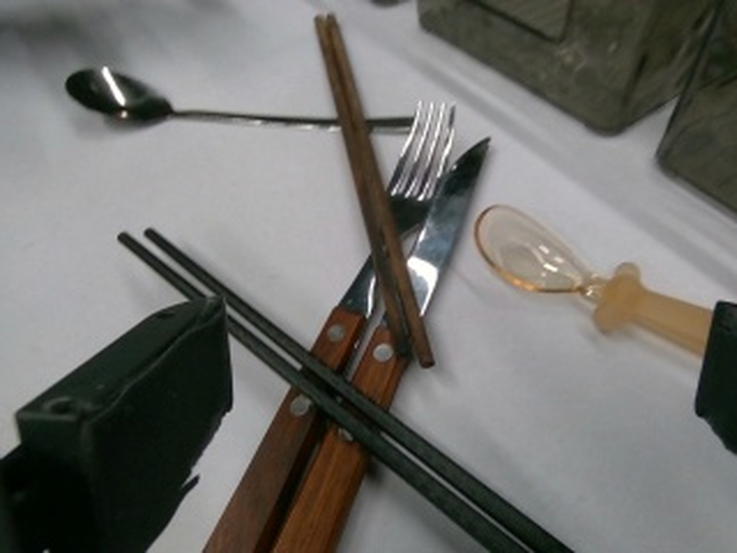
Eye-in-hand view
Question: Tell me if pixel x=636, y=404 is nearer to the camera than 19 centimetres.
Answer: Yes.

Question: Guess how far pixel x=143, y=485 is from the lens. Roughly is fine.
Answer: 7 centimetres.

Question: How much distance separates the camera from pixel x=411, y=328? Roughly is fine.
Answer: 16 centimetres.

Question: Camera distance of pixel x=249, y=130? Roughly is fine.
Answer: 26 centimetres.

